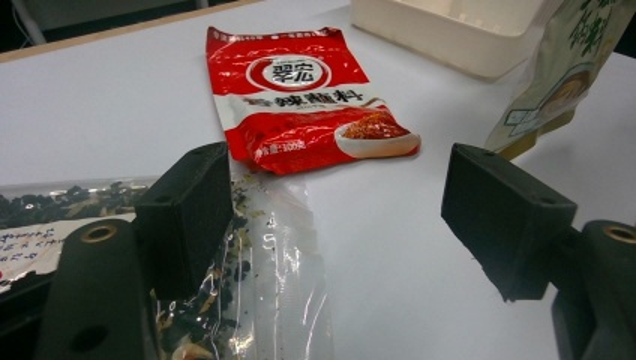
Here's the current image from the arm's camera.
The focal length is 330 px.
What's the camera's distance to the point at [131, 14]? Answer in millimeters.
About 1573 mm.

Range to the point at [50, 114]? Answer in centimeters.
The depth is 26.7 cm.

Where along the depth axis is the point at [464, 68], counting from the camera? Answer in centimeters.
It's roughly 36.2 cm from the lens.

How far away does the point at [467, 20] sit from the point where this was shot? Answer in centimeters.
I'd estimate 44.1 cm.

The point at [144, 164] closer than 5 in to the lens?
No

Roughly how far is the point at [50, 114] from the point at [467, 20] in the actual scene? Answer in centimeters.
Just about 48.8 cm.

